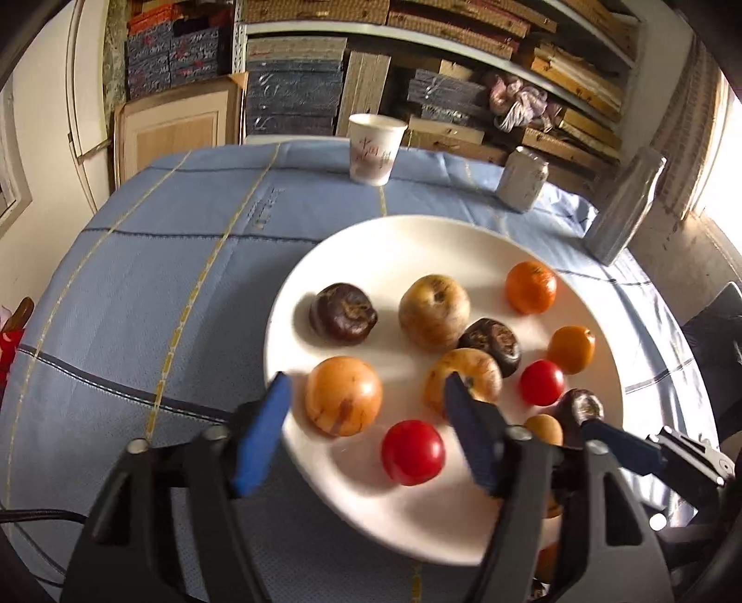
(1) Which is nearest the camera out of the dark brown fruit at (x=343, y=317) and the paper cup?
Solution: The dark brown fruit
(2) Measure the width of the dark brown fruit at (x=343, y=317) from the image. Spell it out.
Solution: Thirty-eight millimetres
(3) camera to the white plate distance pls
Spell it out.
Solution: One hundred eight millimetres
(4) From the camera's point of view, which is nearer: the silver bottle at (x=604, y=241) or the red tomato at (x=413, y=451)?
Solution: The red tomato
